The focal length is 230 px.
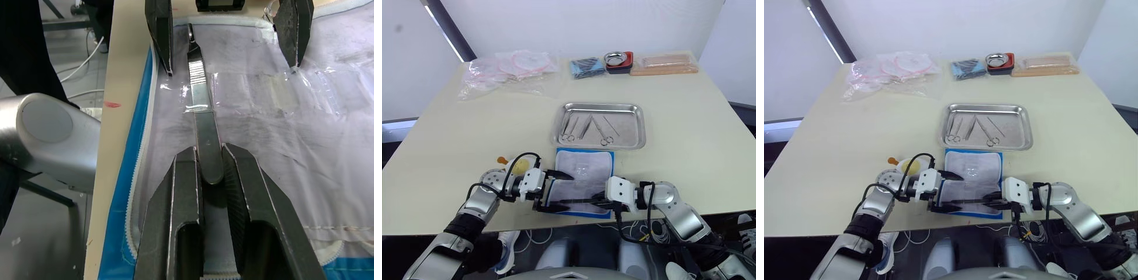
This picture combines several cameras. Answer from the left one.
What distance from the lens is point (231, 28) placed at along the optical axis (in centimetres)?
16.7

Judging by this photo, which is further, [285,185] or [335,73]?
[335,73]

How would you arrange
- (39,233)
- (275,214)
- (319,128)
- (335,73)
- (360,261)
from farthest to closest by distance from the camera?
1. (39,233)
2. (335,73)
3. (319,128)
4. (360,261)
5. (275,214)

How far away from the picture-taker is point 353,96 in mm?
133

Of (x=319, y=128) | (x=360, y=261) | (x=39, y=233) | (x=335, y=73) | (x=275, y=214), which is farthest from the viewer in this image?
(x=39, y=233)

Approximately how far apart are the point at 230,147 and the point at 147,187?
0.127ft

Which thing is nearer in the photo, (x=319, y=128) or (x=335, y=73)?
(x=319, y=128)

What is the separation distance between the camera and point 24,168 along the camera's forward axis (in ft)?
0.827

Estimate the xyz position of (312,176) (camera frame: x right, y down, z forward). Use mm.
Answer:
(58, 18, 104)

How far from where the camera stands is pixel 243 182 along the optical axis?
0.067 meters

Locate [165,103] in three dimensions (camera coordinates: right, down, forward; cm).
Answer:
(-1.1, -1.9, 12.6)

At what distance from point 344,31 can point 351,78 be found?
4.1 cm

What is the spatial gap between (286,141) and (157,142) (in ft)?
0.213

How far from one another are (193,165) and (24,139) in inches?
9.29

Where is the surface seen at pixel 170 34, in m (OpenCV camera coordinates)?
(-0.009, -0.062, 0.135)

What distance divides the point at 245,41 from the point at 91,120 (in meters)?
0.239

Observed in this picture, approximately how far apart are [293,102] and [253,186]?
0.274 ft

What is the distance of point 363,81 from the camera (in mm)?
139

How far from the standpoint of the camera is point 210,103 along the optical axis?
12.4cm

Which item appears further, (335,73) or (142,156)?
(335,73)

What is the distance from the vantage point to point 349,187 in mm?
102

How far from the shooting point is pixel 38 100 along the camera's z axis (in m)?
0.264

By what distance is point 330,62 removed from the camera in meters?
0.148
